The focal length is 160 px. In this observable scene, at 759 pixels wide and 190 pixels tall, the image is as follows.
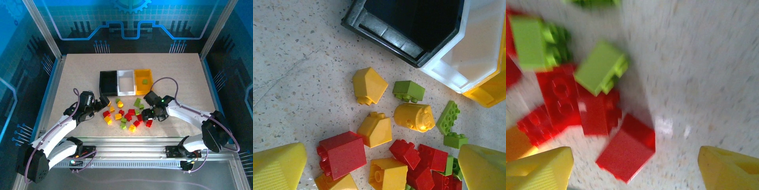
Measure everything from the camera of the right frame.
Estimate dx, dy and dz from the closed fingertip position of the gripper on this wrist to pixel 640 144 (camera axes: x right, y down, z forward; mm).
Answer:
(4, 0, 19)

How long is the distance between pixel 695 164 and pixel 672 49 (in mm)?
109

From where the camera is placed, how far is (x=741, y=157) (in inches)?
2.89

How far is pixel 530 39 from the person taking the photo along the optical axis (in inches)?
3.93

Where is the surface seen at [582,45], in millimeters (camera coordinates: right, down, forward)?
(-42, -43, 127)

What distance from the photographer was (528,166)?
0.07 metres

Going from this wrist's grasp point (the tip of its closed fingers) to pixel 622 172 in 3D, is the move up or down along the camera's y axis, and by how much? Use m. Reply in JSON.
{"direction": "down", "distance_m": 0.024}

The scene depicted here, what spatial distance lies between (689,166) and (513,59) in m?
0.19

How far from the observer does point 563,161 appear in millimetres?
82

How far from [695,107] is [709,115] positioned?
14 mm

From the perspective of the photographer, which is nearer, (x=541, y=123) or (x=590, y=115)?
(x=590, y=115)

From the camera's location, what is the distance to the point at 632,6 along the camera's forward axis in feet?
0.38

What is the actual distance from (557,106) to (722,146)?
0.480ft

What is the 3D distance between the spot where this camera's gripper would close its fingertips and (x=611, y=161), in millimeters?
35

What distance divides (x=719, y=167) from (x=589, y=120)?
0.08 m

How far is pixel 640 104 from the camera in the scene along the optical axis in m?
0.14

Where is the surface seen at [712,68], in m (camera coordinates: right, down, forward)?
(0.062, -0.022, 0.119)

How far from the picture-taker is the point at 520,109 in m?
0.15

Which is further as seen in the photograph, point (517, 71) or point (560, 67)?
point (517, 71)

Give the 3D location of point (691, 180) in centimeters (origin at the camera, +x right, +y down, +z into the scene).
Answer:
(5.7, 8.3, 15.1)

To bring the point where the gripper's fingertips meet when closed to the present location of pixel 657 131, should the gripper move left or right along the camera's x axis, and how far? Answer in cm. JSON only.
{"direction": "right", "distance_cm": 2.1}

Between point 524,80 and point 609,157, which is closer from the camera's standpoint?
point 609,157

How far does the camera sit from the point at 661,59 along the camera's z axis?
0.402 feet

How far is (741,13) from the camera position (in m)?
0.11

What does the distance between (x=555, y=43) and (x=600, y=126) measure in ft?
0.22
